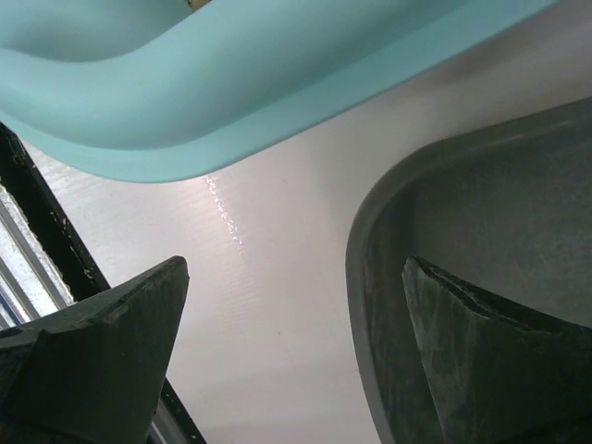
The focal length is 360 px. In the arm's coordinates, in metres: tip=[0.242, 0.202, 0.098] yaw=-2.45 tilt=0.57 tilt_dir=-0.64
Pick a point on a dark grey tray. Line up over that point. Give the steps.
Dark grey tray: pixel (490, 203)
Where the gripper would land: (314, 203)
Gap right in the picture ≈ 0.105 m
Gap up in the picture ≈ 0.006 m
Picture right, in the arm's axes = (cos(yaw), sin(yaw)) = (cos(-2.45), sin(-2.45)) = (-0.770, -0.638)
Picture up, in the arm's axes = (-sin(yaw), cos(yaw)) = (0.638, -0.770)
Move = gap right * picture right + gap up * picture up = 0.105 * (-0.770, -0.638) + 0.006 * (0.638, -0.770) = (-0.077, -0.072) m
Goal = tip + move = (0.242, 0.202) + (-0.077, -0.072) = (0.165, 0.130) m
Length of the move = sqrt((-0.077)^2 + (-0.072)^2) = 0.105 m
Lined up to begin with (within 0.02 m)? 0.105 >= 0.02, so no
